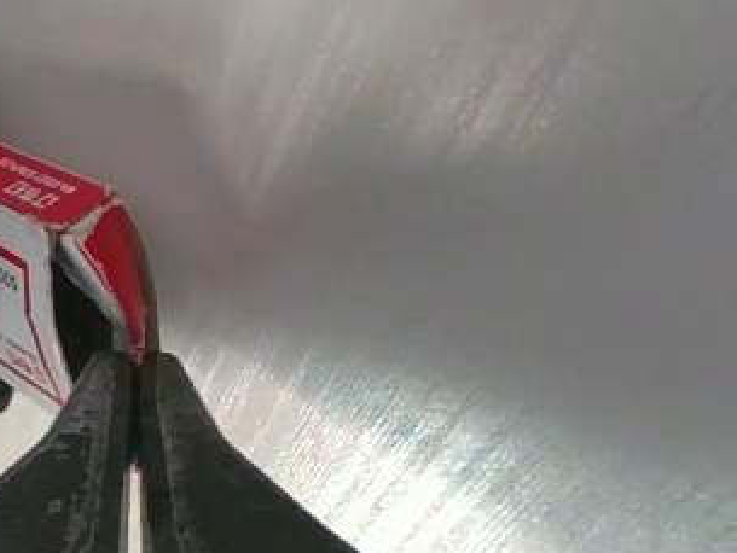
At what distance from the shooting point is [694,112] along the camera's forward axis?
0.102 m

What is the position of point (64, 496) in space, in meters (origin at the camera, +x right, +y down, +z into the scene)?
(-0.027, 0.019, 0.089)

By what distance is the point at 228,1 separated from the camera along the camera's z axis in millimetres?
127

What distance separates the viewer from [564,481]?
0.128 metres

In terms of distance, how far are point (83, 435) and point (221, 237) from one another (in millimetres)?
48

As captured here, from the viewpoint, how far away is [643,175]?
10.8cm

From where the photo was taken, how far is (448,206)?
0.121 meters

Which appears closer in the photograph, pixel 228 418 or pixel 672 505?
pixel 672 505

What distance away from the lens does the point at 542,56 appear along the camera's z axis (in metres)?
0.108

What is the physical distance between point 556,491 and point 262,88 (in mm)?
60

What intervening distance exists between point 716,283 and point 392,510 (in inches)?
2.31

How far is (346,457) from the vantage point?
148 millimetres

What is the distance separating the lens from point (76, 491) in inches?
3.53

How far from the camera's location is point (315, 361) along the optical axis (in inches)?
5.67

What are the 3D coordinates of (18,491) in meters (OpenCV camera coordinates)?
(-0.031, 0.019, 0.089)

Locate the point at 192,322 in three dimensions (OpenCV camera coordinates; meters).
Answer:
(-0.027, 0.007, 0.156)

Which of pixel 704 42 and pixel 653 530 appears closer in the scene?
pixel 704 42

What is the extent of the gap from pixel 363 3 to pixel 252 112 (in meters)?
0.023

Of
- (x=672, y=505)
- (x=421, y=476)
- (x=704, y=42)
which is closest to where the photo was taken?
(x=704, y=42)

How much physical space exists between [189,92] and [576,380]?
60mm

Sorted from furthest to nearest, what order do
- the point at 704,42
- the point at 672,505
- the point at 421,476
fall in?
the point at 421,476, the point at 672,505, the point at 704,42

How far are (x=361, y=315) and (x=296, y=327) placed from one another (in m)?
0.012

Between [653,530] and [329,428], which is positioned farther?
[329,428]
